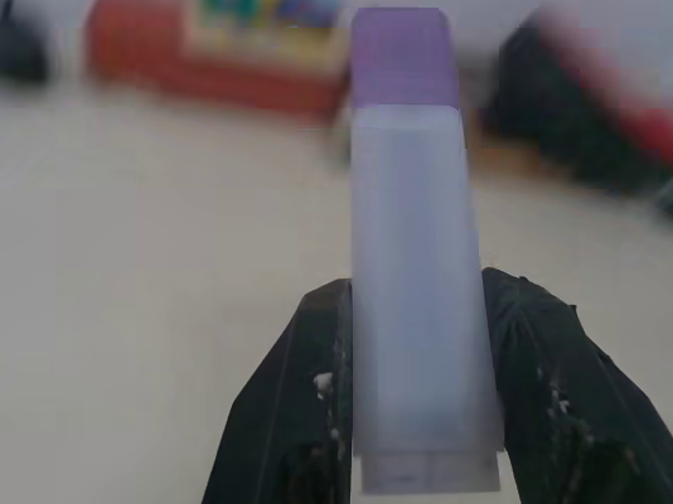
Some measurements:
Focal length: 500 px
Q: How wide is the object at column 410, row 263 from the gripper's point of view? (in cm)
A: Somewhere near 2.4 cm.
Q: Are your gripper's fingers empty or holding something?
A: Holding something
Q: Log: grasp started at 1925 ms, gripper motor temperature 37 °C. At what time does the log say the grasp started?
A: The log says the grasp started at 1925 ms.
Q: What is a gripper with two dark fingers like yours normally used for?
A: It is used for grasping and moving objects.
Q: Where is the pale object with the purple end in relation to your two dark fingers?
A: Between them
